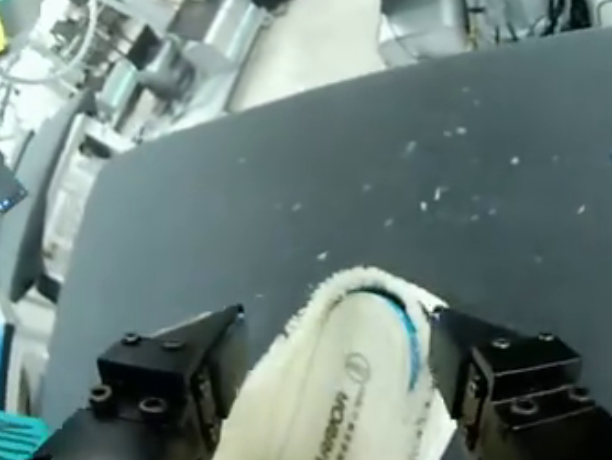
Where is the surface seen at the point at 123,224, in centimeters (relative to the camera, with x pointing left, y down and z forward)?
(21.6, -0.1, 42.3)

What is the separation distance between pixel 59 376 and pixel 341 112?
49.8cm

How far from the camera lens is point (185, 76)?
2.091m

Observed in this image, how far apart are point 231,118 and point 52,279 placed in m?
0.991

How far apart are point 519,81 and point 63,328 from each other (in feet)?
1.936

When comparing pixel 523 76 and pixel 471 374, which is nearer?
pixel 471 374

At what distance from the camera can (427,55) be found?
0.875 m

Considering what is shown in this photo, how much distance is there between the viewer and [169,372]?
7.6 cm

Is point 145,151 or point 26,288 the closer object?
point 145,151

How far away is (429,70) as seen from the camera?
0.227 m

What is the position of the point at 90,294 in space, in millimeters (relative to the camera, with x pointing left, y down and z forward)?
(267, 87, 425)

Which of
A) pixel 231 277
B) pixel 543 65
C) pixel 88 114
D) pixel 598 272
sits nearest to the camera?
pixel 598 272

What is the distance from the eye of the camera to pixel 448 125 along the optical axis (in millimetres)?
206

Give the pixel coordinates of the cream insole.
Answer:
(330, 446)

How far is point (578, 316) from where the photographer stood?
0.134 metres

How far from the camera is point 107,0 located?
61.50 inches

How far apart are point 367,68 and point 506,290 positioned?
1338mm

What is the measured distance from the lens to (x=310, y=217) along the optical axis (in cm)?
24.6
